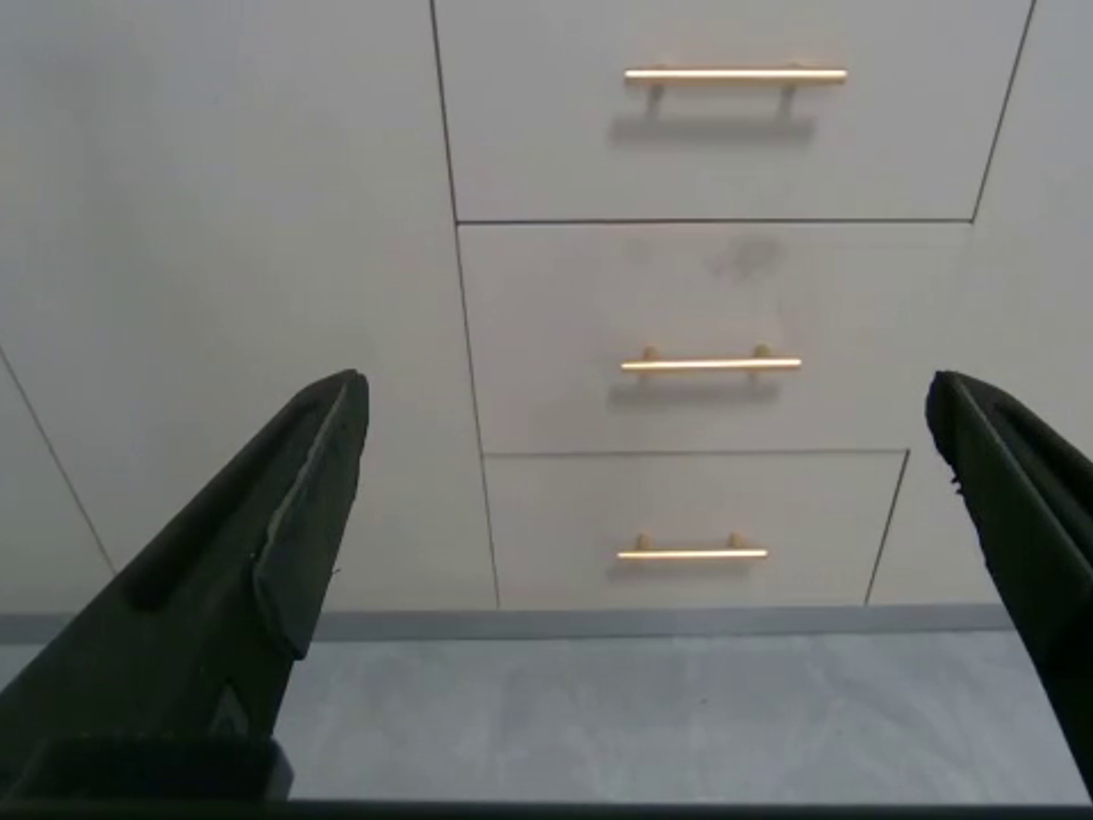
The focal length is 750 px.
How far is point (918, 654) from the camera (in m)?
0.854
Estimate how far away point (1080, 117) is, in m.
0.530
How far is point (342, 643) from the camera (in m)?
0.869
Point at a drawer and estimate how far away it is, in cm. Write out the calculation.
Pixel: (579, 146)
Edge pixels: (447, 110), (1000, 110)
Apparent size = 1000 - 447 = 553 px
Actual size: about 39.1 cm
Depth = focal length * actual size / apparent size = 750 * 39.1 / 553 = 53.0 cm
